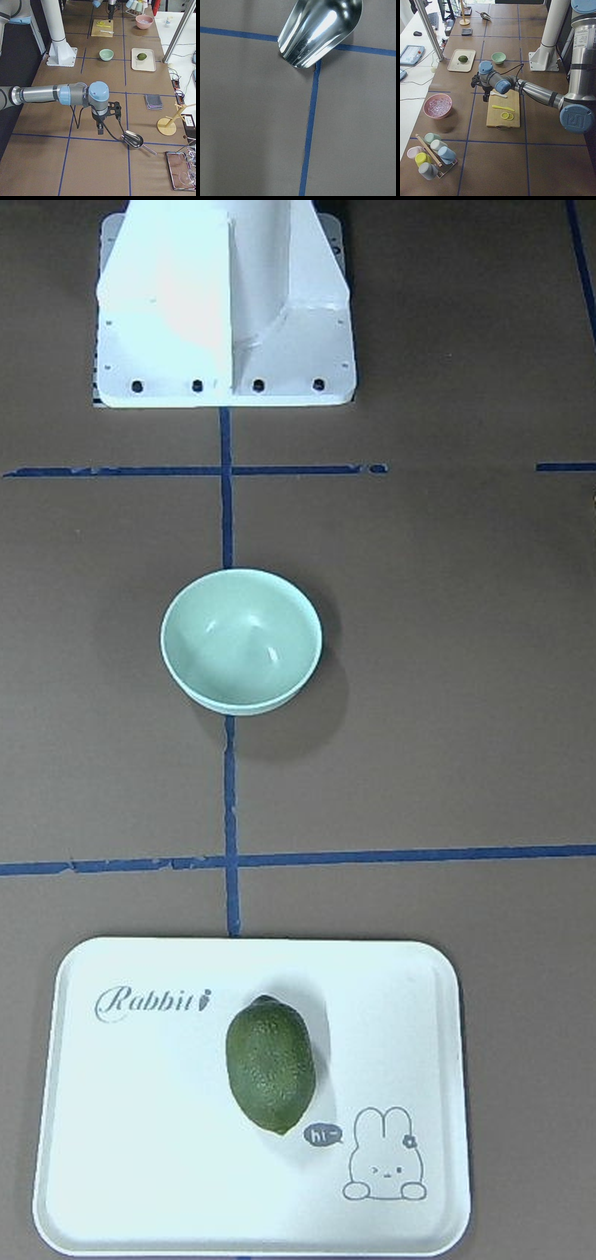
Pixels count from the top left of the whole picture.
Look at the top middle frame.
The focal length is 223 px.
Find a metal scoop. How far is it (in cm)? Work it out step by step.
Location: (320, 26)
Opposite edges: (292, 11), (344, 38)
Size in the image = √((344 − 292)² + (38 − 11)²) = 59 px
Physical size ≈ 9.1 cm
Depth = focal length × physical size ÷ size in the image = 223 × 9.1 ÷ 59 = 34.4 cm
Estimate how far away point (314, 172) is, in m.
0.374
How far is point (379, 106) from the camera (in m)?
0.373
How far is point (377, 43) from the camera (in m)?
0.373
